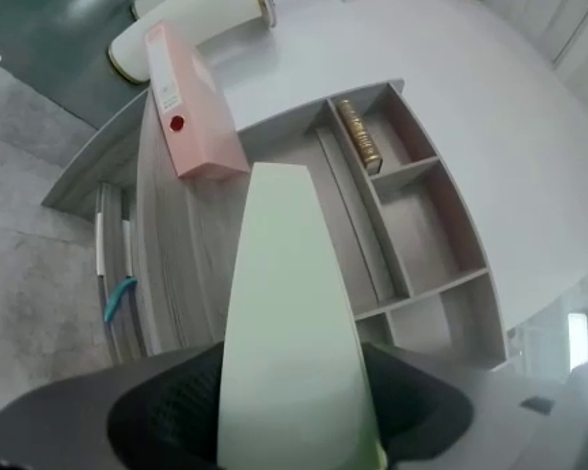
1. Distance of the spot at pixel (313,98) from the lens? Answer in cm. Leave out the unit.
74.9
2. How far is the spot at pixel (465,254) from where the picture was taken? Answer in cm. Leave out the unit.
46.2
3. Could you work out the distance between the spot at pixel (465,254) and the spot at pixel (217,90)? Answer in cm. Leave out the unit.
76.6
4. Which one's nearer, the spot at pixel (182,239) or the spot at pixel (116,287)?
spot at pixel (182,239)
5. Length of the straight line joining the spot at pixel (182,239) and the spot at pixel (116,287)? Answer in cm. Leave out the unit.
45.2
